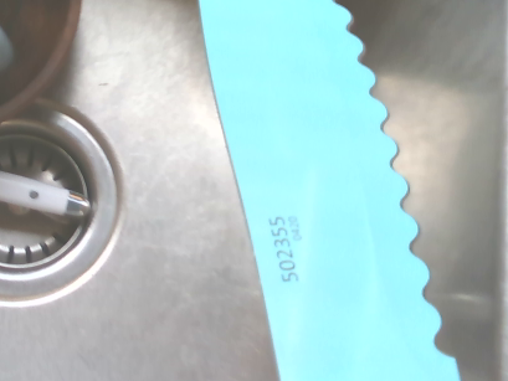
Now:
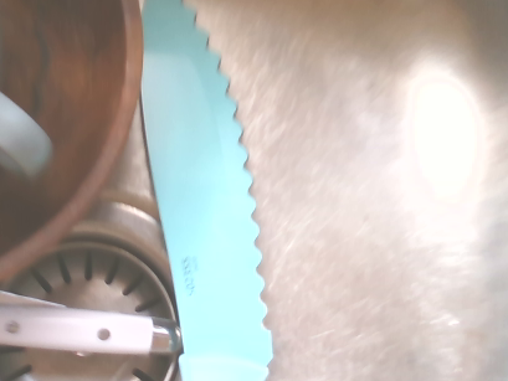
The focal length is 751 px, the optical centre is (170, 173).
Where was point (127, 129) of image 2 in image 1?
[65, 54]
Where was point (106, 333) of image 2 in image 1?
[35, 194]
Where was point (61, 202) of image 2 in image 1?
[15, 95]
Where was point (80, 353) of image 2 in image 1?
[15, 210]
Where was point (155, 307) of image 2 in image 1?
[72, 187]
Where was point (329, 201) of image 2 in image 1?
[199, 132]
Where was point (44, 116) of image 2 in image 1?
[12, 43]
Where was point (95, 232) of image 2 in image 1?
[36, 130]
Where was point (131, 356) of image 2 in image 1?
[51, 218]
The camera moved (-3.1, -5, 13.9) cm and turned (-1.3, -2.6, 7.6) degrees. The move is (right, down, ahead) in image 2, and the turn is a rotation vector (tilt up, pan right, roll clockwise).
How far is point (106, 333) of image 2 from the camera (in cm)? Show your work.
Match in image 1: (35, 194)
Lens distortion: small
Corrected for the turn = (35, 194) rotated by (1.3, 2.6, -7.6) degrees = (73, 192)
Shift in y = 192 - 333 = -141 px
Pixels from centre = 192 - 173 = 19 px
Depth = (focal length * move down - pixels from centre * move ahead) / shift = (751 * (-5) - 19 * 13.9) / (-141) = (-3755 - 264.1) / (-141) = -4019.1 / (-141) = 28.5 cm
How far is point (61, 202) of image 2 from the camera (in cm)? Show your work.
Match in image 1: (15, 95)
Lens distortion: small
Corrected for the turn = (15, 95) rotated by (1.3, 2.6, -7.6) degrees = (40, 97)
Shift in y = 97 - 202 = -105 px
Pixels from centre = 97 - 173 = -76 px
Depth = (focal length * move down - pixels from centre * move ahead) / shift = (751 * (-5) - (-76) * 13.9) / (-105) = (-3755 - (-1056.4)) / (-105) = -2698.6 / (-105) = 25.7 cm
